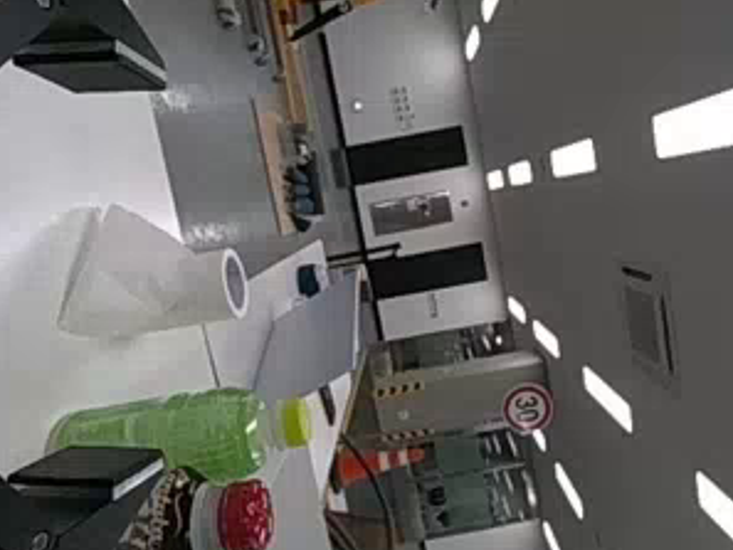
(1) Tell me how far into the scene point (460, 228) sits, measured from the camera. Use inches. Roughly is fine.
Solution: 300 inches.
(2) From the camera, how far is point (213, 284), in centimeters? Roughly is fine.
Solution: 40 centimeters.
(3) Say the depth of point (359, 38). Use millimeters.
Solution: 6744 millimeters.
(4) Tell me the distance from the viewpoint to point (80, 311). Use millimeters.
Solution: 386 millimeters.
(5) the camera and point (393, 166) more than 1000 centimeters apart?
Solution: No.
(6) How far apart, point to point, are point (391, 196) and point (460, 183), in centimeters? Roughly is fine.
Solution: 112 centimeters.
